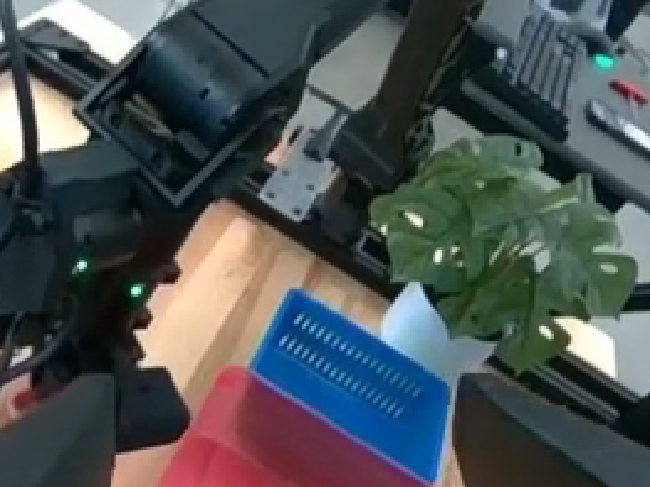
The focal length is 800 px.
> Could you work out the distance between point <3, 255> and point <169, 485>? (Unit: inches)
9.3
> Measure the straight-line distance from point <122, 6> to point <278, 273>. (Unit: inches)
95.0
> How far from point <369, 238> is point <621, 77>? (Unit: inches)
35.2
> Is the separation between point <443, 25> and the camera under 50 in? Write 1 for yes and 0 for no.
1
